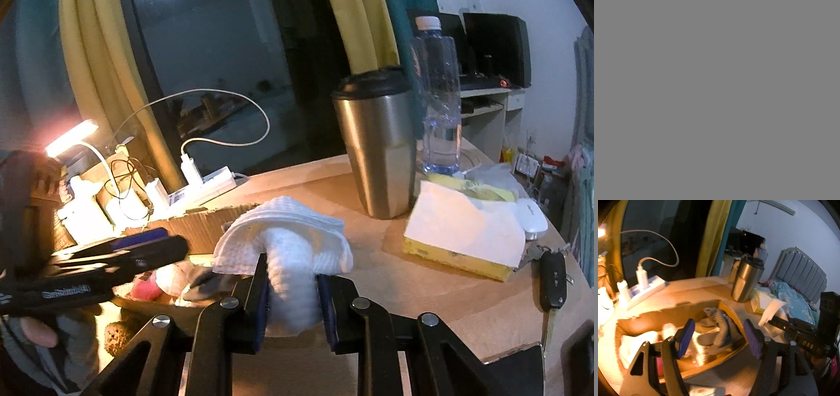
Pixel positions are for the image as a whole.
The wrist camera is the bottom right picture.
The depth at the spot at 750,257 is 0.280 meters.
The distance between the lens and the cardboard box near 732,311 is 0.206 meters.
The depth at the power strip near 646,291 is 0.237 meters.
The depth of the spot at 716,224 is 0.593 meters.
The depth of the grey sock near 723,329 is 0.178 meters.
Between the spot at 727,331 and the spot at 721,267, the lens is nearest to the spot at 727,331.
The spot at 797,288 is at a depth of 1.476 meters.
The distance from the camera to the spot at 785,293 is 1.163 meters.
